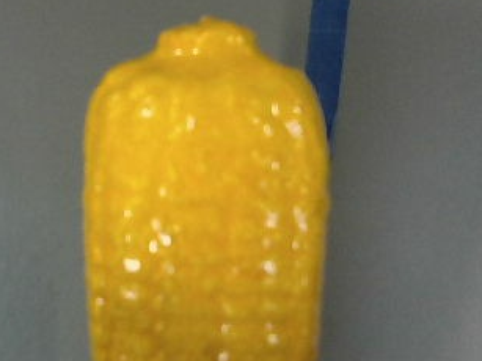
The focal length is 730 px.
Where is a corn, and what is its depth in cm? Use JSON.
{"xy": [206, 200], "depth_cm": 11.8}
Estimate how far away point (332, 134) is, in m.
0.202
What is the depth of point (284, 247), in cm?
12.0
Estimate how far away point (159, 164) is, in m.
0.118
